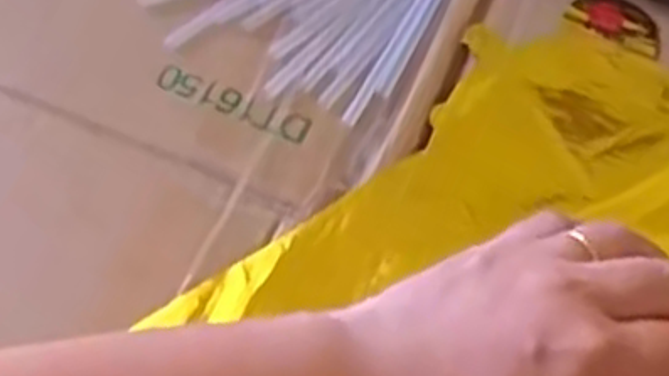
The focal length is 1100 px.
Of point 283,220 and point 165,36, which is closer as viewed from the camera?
point 283,220

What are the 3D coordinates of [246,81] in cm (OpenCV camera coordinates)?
(-3.5, -4.2, 43.6)

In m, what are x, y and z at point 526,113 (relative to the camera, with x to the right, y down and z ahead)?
(0.076, -0.029, 0.436)

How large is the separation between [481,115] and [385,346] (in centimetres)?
14.1

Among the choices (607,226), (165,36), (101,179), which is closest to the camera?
(607,226)

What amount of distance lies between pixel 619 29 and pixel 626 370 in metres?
0.189

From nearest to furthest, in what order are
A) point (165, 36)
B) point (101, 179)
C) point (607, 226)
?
point (607, 226) → point (101, 179) → point (165, 36)

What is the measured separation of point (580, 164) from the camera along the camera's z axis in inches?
16.77

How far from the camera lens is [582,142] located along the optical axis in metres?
0.430

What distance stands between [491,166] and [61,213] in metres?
0.161

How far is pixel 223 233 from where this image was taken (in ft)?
1.292

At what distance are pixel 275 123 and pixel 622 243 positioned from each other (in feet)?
0.460

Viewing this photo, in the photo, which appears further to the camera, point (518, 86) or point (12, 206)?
point (518, 86)

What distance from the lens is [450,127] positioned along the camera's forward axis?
1.410 feet

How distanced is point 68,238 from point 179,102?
0.243 ft

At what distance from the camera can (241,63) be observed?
0.441m

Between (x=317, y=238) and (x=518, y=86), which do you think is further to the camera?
(x=518, y=86)

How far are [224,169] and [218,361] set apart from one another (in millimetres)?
129

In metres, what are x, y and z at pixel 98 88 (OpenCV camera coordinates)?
(-0.093, -0.039, 0.430)

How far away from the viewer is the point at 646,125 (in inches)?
17.19

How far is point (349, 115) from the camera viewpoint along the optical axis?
43.1 centimetres

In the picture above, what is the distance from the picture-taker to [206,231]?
15.49 inches

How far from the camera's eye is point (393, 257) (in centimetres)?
39.9
